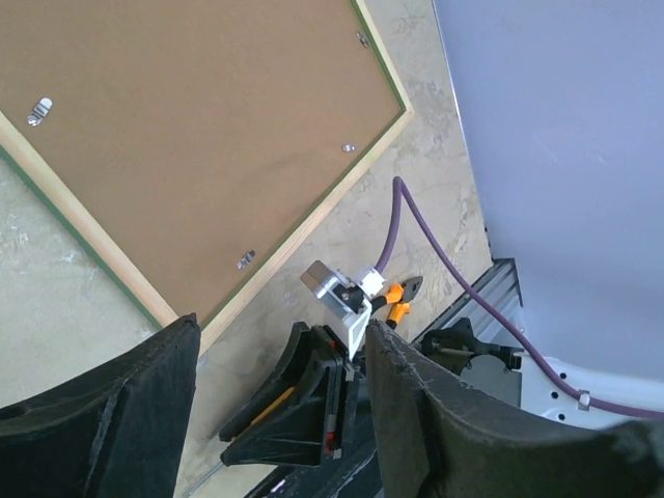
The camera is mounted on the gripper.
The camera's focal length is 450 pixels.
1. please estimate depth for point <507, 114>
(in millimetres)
About 755 millimetres from the camera.
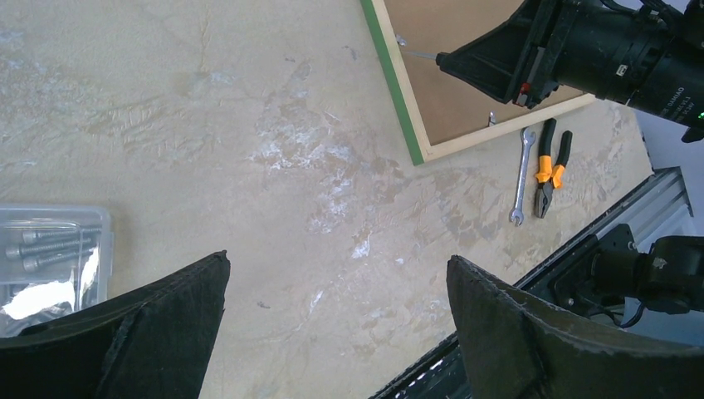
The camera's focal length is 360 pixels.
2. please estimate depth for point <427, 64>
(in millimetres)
About 410 millimetres from the camera.
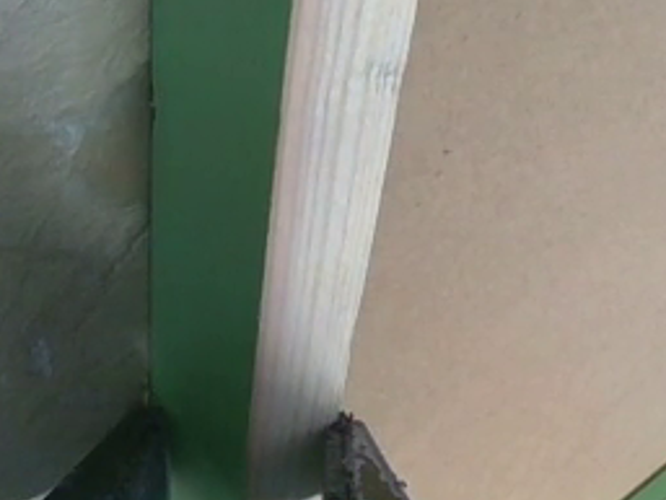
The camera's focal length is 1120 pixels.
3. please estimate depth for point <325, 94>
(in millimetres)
About 107 millimetres from the camera.
